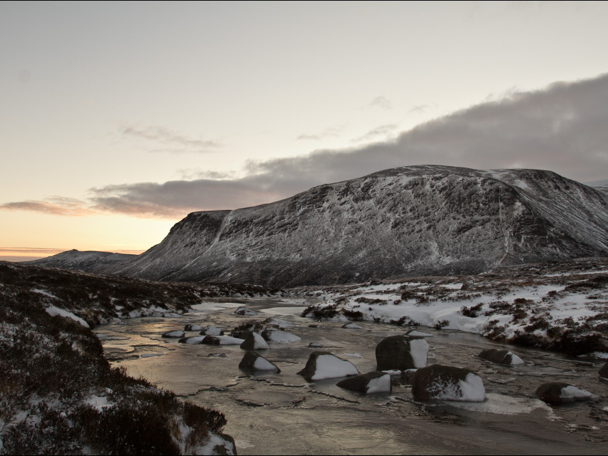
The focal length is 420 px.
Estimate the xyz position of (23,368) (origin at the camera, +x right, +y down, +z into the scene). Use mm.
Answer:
(-5821, 2931, 8596)

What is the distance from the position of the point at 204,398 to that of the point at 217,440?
418 cm

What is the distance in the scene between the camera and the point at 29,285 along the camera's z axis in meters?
31.9

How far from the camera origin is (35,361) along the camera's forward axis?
922 centimetres

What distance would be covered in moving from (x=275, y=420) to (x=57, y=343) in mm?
7247

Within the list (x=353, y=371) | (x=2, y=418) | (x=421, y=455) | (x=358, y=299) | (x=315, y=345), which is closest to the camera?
(x=2, y=418)

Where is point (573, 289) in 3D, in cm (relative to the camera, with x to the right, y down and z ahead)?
(1859, 427, 2945)

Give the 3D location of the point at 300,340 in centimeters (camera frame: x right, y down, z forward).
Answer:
(-20, 617, 2307)

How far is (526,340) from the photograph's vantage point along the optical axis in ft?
70.3

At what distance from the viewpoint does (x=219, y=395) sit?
1187cm

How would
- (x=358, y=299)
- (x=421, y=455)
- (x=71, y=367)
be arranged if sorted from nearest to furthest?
(x=421, y=455) < (x=71, y=367) < (x=358, y=299)

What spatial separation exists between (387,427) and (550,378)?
7950mm

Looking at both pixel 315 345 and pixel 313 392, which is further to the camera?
pixel 315 345

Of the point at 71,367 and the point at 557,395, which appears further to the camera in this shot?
the point at 557,395

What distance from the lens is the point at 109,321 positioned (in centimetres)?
3003

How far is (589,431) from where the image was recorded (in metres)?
9.37

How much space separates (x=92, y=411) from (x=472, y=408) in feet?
29.9

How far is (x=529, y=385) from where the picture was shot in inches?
524

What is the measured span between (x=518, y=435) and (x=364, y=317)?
2563 cm

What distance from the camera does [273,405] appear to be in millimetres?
11098

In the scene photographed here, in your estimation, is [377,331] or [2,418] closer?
[2,418]

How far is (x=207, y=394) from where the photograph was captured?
39.0 ft

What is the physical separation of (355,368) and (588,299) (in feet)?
63.0
